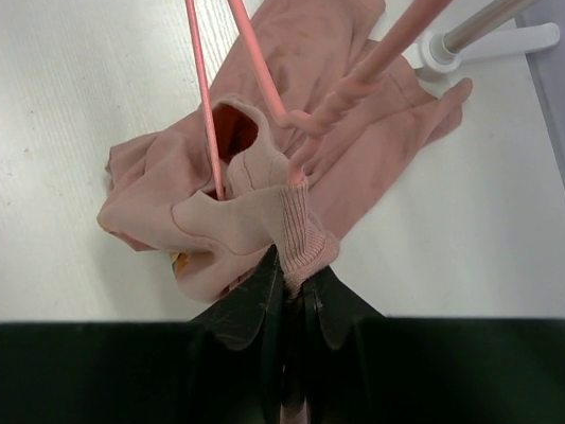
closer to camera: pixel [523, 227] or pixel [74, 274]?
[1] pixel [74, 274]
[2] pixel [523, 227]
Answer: 1
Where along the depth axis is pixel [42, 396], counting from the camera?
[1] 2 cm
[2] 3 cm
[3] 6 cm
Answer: 2
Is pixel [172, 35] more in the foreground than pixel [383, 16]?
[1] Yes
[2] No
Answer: 1
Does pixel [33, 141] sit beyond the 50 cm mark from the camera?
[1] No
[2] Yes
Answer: 1
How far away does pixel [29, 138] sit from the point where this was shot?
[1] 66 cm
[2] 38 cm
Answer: 2
